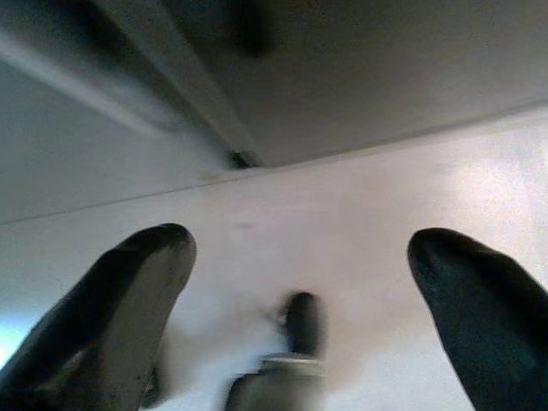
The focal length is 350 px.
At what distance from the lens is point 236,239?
0.66 metres

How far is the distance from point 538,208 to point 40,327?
760 mm

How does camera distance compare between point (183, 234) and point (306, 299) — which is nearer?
point (183, 234)

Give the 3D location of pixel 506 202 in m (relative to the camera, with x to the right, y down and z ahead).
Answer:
(0.416, -0.005, 0.628)

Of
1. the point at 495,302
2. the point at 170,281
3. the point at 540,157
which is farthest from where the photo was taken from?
the point at 540,157

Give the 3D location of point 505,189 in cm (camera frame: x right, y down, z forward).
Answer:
(41.5, -2.8, 62.9)

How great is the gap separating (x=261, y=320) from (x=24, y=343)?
2.021 ft

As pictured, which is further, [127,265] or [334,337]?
[334,337]

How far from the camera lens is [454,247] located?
0.09 metres

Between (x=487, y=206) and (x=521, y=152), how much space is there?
113 mm

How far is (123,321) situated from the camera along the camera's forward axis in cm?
6.6

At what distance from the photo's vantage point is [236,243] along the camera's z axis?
65.6 cm

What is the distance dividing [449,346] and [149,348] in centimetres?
7.0

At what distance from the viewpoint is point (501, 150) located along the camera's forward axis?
630mm

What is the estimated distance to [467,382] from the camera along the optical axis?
0.08m

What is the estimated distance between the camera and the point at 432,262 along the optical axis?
89 mm

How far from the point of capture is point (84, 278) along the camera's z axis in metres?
0.07

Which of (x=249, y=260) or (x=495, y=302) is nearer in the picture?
(x=495, y=302)

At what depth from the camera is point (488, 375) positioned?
0.07m

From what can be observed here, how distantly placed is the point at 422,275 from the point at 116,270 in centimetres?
7.7

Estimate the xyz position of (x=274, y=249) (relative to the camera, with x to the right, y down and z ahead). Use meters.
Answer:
(0.001, 0.081, 0.648)

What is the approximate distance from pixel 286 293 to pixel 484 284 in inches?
23.12

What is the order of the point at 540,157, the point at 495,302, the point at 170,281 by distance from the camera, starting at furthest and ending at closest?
1. the point at 540,157
2. the point at 170,281
3. the point at 495,302
